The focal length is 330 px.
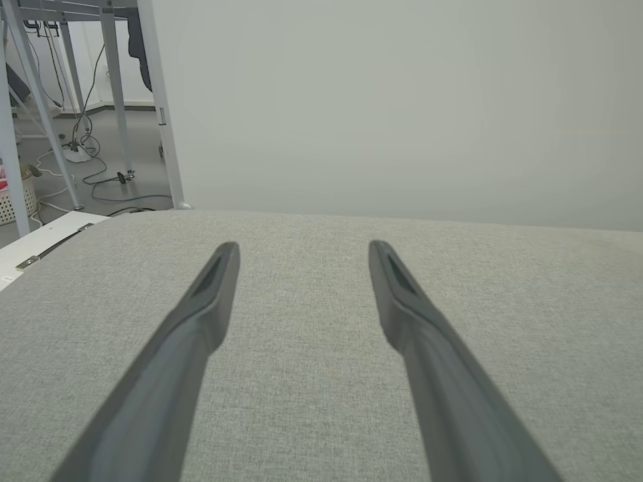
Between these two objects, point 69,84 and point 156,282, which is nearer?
point 156,282

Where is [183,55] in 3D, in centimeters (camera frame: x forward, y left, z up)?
(57.2, 25.5, 34.8)

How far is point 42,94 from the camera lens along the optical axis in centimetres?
102.8

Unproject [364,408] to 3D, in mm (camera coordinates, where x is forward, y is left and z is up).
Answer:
(225, -29, -112)

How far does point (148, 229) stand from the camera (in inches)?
16.55

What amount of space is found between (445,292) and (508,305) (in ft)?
0.18

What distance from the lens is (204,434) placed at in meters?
0.20

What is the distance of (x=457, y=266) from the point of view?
364 millimetres

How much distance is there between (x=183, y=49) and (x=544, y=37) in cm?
61.4

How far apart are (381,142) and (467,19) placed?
0.23m

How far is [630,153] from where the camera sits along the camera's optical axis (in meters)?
0.62

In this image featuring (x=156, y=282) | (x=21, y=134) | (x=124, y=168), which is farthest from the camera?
(x=21, y=134)

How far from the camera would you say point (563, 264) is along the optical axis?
385 millimetres

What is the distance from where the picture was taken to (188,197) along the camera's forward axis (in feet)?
2.43

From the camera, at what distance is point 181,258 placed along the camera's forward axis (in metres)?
0.36

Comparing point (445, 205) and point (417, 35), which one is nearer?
point (417, 35)

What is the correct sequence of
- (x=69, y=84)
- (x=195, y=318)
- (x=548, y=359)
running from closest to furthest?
1. (x=195, y=318)
2. (x=548, y=359)
3. (x=69, y=84)

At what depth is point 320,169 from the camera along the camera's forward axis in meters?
0.67

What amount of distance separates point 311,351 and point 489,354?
13.9 cm

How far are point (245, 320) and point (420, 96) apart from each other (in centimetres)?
51.0

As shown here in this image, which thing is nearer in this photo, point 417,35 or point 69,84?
point 417,35

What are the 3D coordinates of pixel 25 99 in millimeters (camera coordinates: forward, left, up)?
(1857, 1908, 918)

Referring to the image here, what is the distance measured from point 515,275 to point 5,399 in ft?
1.51
